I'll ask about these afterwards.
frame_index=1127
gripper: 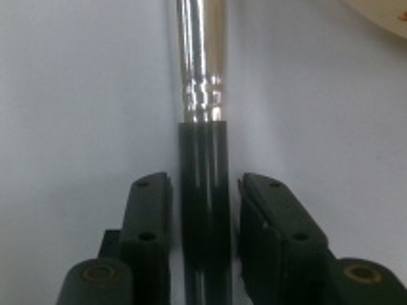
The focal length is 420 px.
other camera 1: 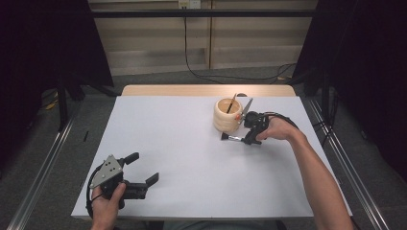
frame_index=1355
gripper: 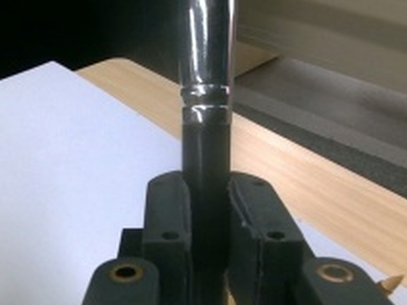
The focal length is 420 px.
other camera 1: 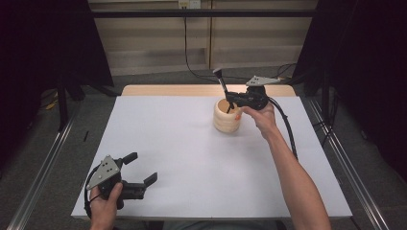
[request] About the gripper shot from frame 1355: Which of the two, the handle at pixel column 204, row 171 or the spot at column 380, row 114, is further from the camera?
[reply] spot at column 380, row 114
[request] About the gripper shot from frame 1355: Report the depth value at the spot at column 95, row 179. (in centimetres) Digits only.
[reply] 34.5
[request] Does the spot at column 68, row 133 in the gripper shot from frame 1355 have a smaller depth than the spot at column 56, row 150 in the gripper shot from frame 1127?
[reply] no
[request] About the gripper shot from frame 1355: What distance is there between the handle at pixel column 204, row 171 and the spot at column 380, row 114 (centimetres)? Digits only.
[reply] 177.3
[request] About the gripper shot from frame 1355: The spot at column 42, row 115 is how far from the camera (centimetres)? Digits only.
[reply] 42.8
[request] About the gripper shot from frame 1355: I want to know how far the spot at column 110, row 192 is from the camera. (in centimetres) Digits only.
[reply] 33.0
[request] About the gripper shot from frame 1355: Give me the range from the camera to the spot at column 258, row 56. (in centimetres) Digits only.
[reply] 203.0
